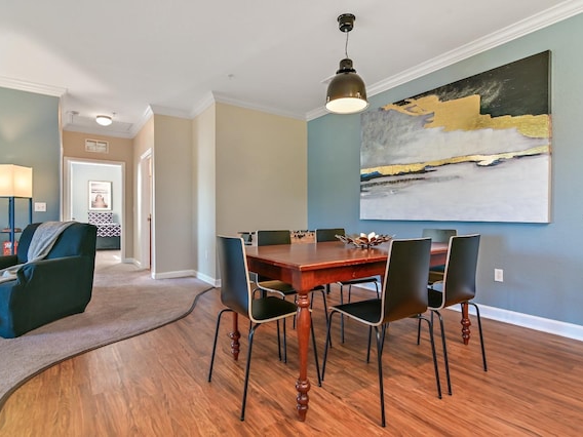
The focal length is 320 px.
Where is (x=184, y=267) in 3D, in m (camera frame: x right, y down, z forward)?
(-1.69, 0.77, 5.07)

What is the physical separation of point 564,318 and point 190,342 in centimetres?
299

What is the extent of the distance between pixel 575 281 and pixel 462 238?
1.35 m

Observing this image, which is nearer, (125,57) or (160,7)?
(160,7)

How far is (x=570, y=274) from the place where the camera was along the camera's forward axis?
2.53 meters

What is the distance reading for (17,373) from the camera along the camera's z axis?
6.48ft

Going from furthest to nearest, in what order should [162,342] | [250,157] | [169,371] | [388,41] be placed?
1. [250,157]
2. [388,41]
3. [162,342]
4. [169,371]

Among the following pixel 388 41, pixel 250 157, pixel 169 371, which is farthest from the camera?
pixel 250 157

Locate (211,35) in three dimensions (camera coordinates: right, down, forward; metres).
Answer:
(-0.73, -1.68, 2.94)

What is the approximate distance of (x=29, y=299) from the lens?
2596mm

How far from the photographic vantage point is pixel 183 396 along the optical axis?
1764 millimetres

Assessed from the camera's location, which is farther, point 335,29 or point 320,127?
point 320,127

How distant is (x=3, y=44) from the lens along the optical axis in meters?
3.11

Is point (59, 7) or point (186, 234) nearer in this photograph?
point (59, 7)

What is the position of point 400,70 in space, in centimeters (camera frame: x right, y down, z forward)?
(123, -167, 360)

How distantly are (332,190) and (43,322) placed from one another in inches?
144

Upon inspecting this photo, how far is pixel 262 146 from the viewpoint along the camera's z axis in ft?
15.8

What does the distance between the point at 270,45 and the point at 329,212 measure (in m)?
2.49

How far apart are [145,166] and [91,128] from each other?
1.36 m

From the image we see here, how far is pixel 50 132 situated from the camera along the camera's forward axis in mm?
4197

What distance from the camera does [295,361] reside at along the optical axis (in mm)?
2183

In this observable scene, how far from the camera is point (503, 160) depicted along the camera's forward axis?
9.37ft

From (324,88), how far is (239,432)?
151 inches
